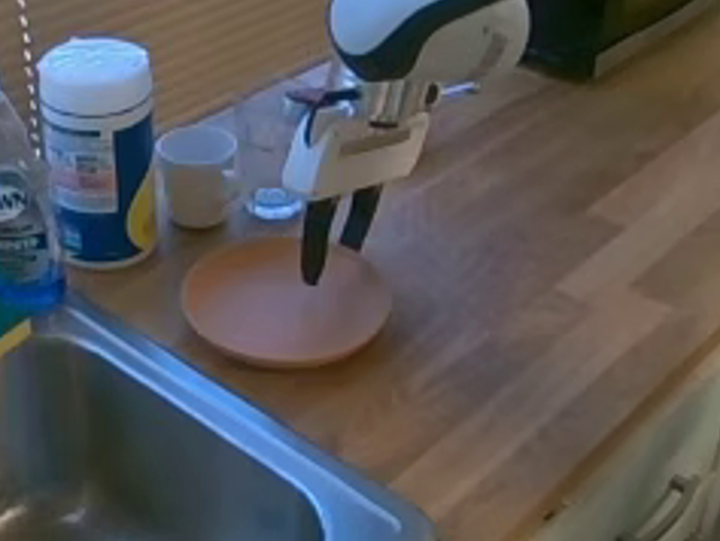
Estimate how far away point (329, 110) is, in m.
1.069
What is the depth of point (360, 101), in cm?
108.8
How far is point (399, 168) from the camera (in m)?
1.190
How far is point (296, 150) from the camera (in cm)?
106.9
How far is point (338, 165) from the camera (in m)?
1.087
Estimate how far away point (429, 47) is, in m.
0.947
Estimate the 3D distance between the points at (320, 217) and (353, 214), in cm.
8.4
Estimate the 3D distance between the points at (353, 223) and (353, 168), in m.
0.098
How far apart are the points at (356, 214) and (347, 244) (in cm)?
3.3
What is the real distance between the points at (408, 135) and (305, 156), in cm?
16.7
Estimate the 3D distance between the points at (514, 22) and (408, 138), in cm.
21.2
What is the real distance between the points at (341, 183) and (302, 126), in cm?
7.3
